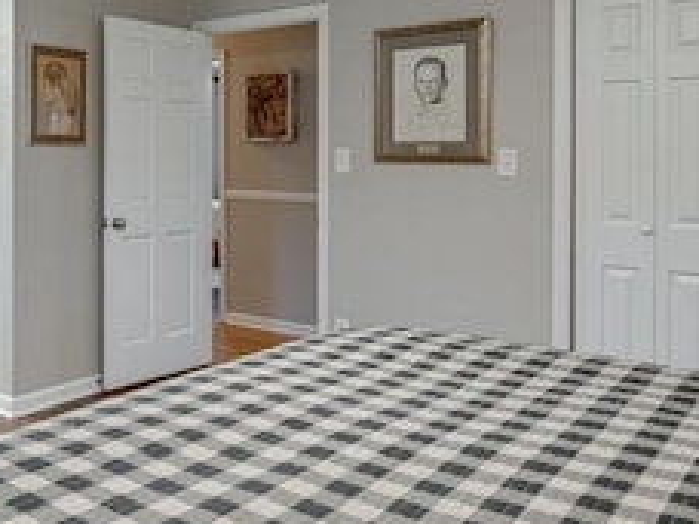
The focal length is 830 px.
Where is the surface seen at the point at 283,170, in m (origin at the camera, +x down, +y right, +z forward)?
(-0.65, -0.49, 5.92)

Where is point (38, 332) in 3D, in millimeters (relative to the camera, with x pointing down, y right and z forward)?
(355, -1511, 3866)

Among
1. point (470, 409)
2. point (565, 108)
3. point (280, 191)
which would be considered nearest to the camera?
point (470, 409)

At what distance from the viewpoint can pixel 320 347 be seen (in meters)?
2.42

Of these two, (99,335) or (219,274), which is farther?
(219,274)

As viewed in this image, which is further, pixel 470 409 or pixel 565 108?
pixel 565 108

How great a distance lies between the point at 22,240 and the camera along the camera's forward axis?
373 centimetres

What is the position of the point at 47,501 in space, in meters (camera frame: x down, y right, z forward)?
(0.38, -0.47, 1.27)

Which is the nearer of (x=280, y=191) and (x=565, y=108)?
(x=565, y=108)

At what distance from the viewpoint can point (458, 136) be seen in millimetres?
4079

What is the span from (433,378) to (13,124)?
241 centimetres

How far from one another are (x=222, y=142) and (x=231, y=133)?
120mm

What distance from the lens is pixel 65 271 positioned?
158 inches

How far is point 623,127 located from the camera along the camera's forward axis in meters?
3.80

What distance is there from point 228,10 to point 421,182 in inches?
59.4

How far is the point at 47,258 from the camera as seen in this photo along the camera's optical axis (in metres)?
3.88

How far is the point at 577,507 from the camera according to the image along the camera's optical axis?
152 cm

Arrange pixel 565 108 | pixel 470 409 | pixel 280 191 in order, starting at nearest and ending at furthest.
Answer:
pixel 470 409 < pixel 565 108 < pixel 280 191

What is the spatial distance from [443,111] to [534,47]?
1.56ft

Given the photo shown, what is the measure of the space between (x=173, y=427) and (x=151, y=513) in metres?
0.39

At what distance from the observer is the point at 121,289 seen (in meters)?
4.25

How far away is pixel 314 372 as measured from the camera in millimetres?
2170

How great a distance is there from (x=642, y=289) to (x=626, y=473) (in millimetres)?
2281
